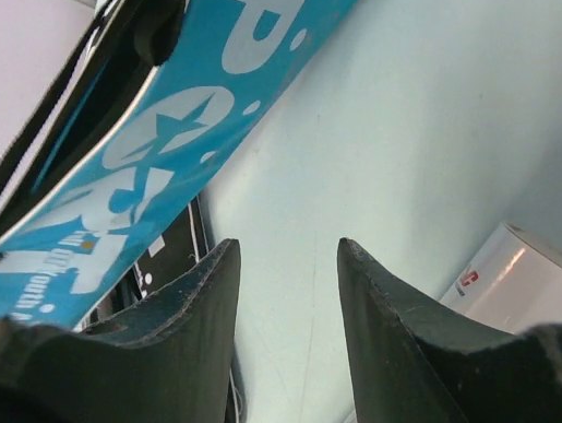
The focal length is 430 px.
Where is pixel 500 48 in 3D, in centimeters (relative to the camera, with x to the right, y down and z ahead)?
(15.6, -11.5, 29.3)

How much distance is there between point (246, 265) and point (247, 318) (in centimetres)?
5.5

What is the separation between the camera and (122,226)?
38.2cm

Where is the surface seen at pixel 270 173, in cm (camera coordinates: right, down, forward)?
(-1.1, -4.0, 44.6)

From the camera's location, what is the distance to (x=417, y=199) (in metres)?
0.330

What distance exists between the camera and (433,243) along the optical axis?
31.7cm

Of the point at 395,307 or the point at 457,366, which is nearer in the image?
the point at 457,366

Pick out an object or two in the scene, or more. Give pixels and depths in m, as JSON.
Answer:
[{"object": "blue cover", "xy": [222, 74], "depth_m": 0.298}, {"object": "white tube", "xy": [516, 272], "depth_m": 0.226}]

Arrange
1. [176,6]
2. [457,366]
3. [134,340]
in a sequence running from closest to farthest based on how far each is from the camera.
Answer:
[457,366]
[134,340]
[176,6]

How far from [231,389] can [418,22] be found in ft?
1.238

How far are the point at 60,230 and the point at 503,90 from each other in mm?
353

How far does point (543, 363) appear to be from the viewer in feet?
0.110

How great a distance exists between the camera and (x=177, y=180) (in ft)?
1.221

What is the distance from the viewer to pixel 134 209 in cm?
36.9

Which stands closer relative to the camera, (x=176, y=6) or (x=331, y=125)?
(x=176, y=6)

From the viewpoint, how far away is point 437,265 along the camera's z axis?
31.5 cm

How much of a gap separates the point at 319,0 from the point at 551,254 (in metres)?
0.235

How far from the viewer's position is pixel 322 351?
1.242ft
